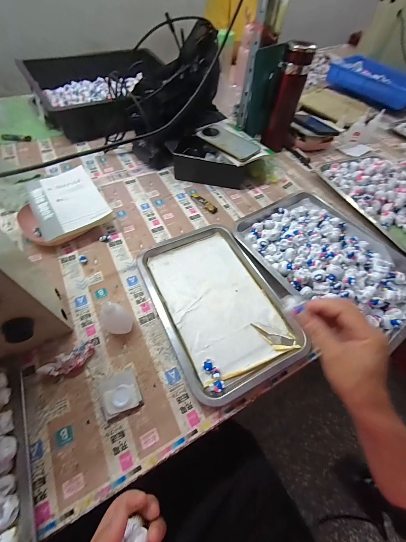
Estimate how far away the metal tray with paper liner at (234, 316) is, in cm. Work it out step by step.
Edge pixels: (174, 238), (260, 384)
True size ≈ 31.2 cm
Apparent size = √((260 - 174)² + (384 - 238)²) = 169 px
Focal length ≈ 230 px
Distance from the camera = focal length × true size / apparent size = 230 × 31.2 / 169 = 42.5 cm
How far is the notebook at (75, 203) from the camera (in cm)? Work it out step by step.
Edge pixels: (36, 220), (103, 196)
True size ≈ 16.0 cm
Apparent size = √((103 - 36)² + (220 - 196)²) = 71 px
Distance from the camera = focal length × true size / apparent size = 230 × 16.0 / 71 = 51.8 cm
